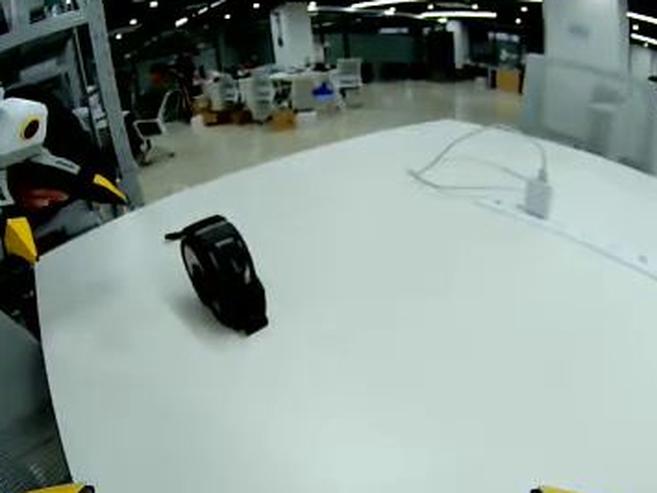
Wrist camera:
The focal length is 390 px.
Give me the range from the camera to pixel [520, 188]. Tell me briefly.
Looks like 0.60m.
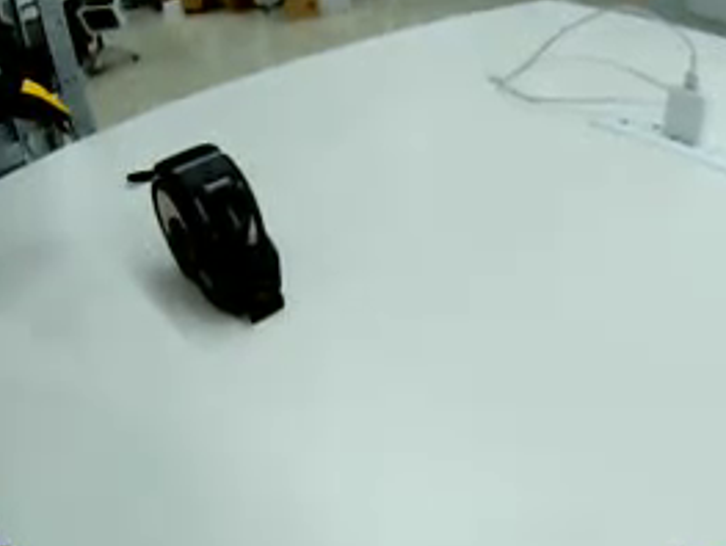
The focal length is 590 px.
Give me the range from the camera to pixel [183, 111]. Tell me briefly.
Looks like 0.64m.
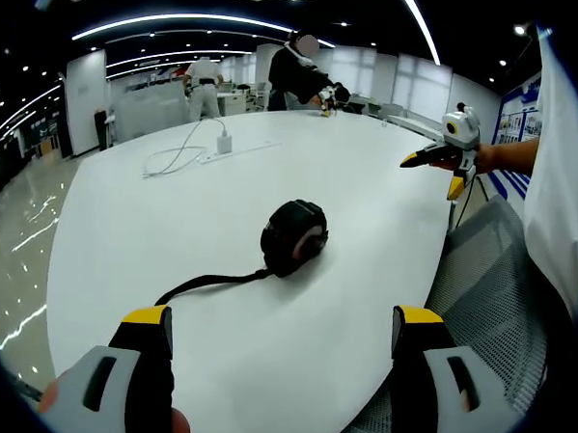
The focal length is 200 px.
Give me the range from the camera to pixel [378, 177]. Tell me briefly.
Looks like 0.53m.
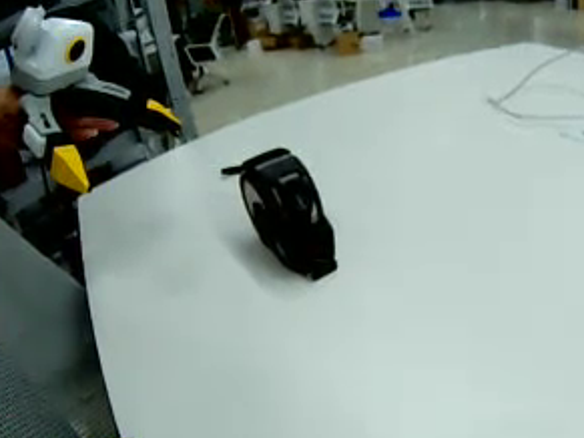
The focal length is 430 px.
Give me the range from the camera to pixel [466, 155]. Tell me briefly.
Looks like 0.44m.
